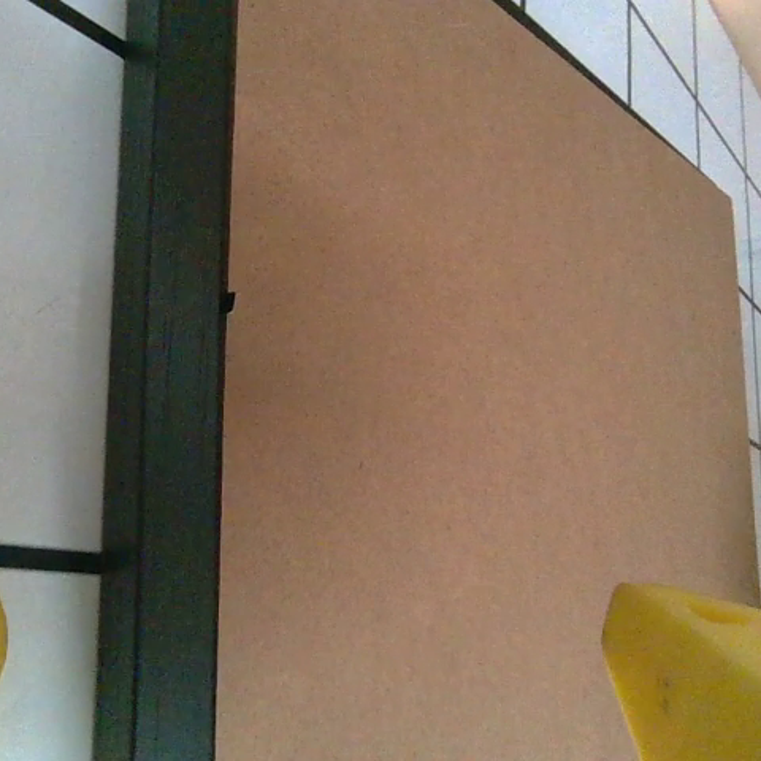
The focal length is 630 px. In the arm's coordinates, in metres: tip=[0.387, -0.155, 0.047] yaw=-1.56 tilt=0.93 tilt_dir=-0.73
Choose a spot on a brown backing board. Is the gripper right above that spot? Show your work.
Brown backing board: pixel (485, 403)
Spot straight below the gripper: (201, 591)
Gap right in the picture ≈ 0.106 m
Gap up in the picture ≈ 0.045 m
Picture right, in the arm's axes = (cos(yaw), sin(yaw)) = (cos(-1.56), sin(-1.56)) = (0.011, -1.000)
Picture up, in the arm's axes = (-sin(yaw), cos(yaw)) = (1.000, 0.011)
Move = gap right × picture right + gap up × picture up = 0.106 × (0.011, -1.000) + 0.045 × (1.000, 0.011) = (0.046, -0.106) m
New position = tip + move = (0.387, -0.155) + (0.046, -0.106) = (0.433, -0.261) m
Length of the move = √(0.046² + (-0.106)²) = 0.116 m
Lined up (within 0.02 m)? 0.116 ≥ 0.02, so no
